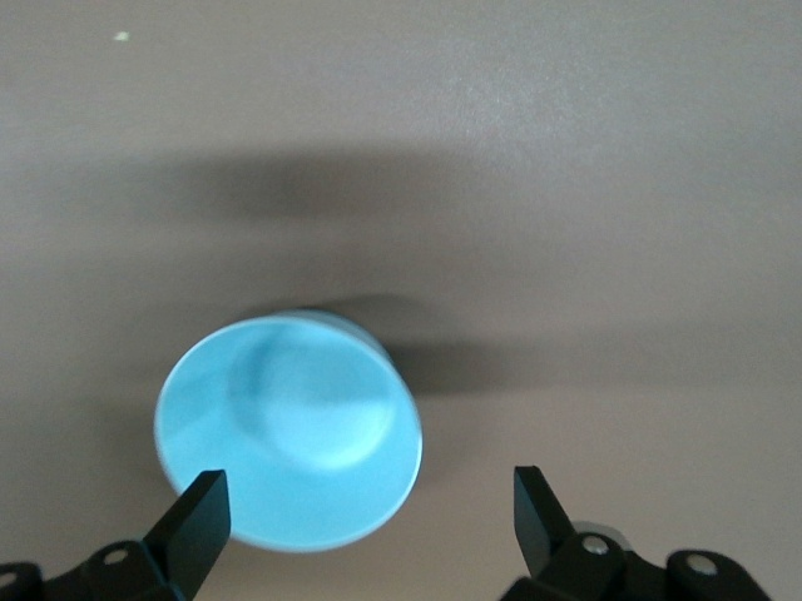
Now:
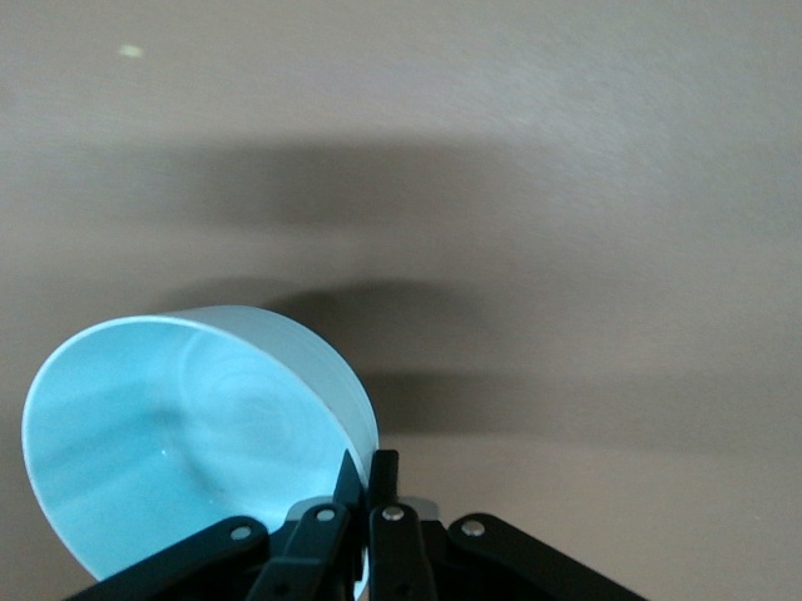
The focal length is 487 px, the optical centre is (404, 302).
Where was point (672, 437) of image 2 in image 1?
[591, 336]
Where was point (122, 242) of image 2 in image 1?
[127, 201]
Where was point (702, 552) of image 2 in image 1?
[623, 431]
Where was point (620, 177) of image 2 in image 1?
[532, 123]
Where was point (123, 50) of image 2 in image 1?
[120, 37]
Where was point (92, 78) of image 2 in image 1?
[94, 62]
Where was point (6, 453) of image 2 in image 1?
[33, 397]
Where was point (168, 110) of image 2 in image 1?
[161, 87]
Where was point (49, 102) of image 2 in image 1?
[58, 84]
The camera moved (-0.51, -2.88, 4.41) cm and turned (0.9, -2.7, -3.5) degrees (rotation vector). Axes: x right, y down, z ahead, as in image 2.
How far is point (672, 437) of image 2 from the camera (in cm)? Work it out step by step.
Match in image 1: (591, 336)
Lens distortion: small
Without the rotation = (591, 336) rotated by (-0.9, 2.7, 3.5) degrees = (615, 357)
Parallax in y = 357 - 437 = -80 px
Pixels from centre = 357 - 302 = 55 px
Depth = (focal length × move down - pixels from centre × move ahead) / parallax = (487 × (-2.88) - 55 × 4.41) / (-80) = (-1402.56 - 242.55) / (-80) = -1645.11 / (-80) = 20.6 cm
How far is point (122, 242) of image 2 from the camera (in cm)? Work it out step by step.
Match in image 1: (127, 201)
Lens distortion: small
Without the rotation = (127, 201) rotated by (-0.9, 2.7, 3.5) degrees = (164, 196)
Parallax in y = 196 - 242 = -46 px
Pixels from centre = 196 - 302 = -106 px
Depth = (focal length × move down - pixels from centre × move ahead) / parallax = (487 × (-2.88) - (-106) × 4.41) / (-46) = (-1402.56 - (-467.46)) / (-46) = -935.1 / (-46) = 20.3 cm
